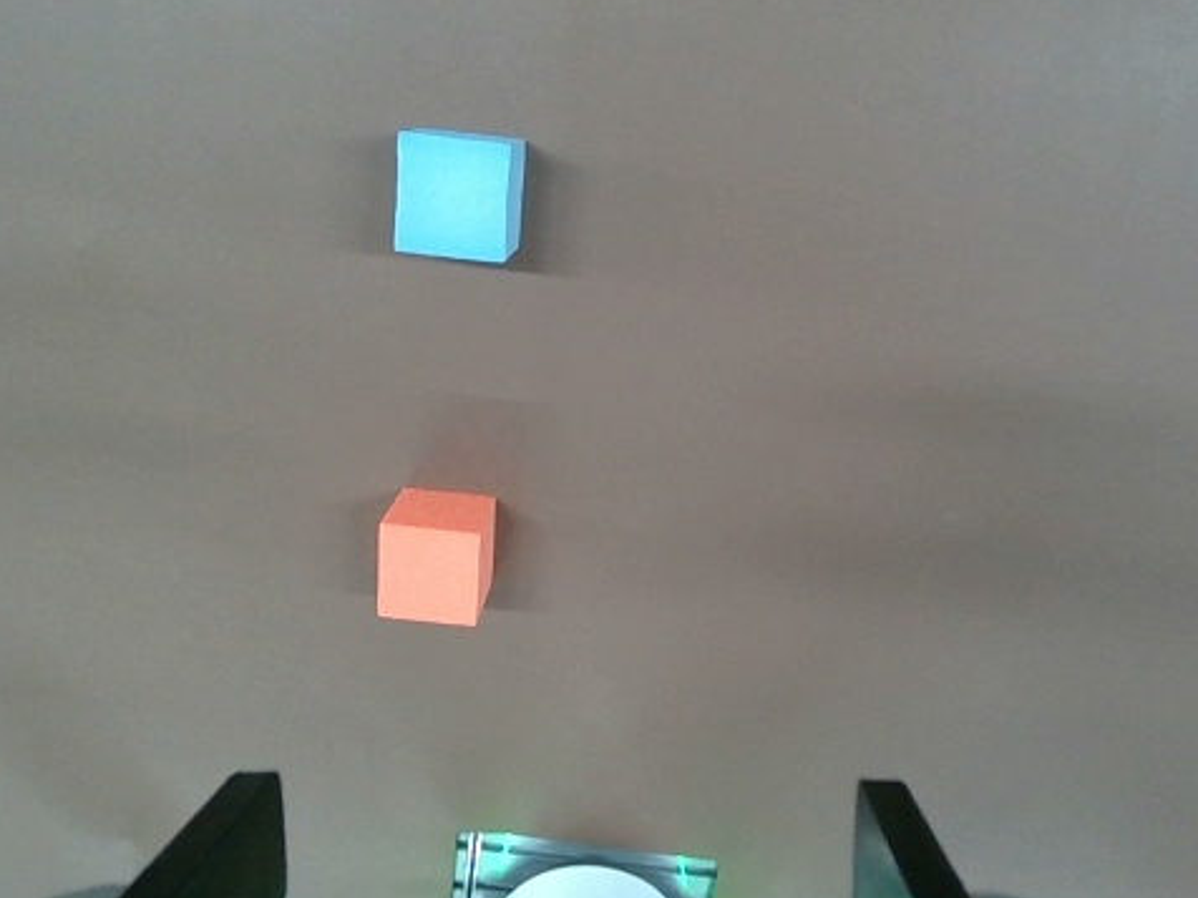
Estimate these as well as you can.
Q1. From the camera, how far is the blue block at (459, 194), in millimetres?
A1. 506

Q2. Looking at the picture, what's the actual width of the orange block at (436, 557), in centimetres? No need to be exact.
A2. 7

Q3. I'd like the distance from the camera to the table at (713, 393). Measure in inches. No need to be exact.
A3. 24

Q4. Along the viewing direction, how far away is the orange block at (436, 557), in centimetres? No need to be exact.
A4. 58

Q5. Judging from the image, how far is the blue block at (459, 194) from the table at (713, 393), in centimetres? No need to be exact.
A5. 20

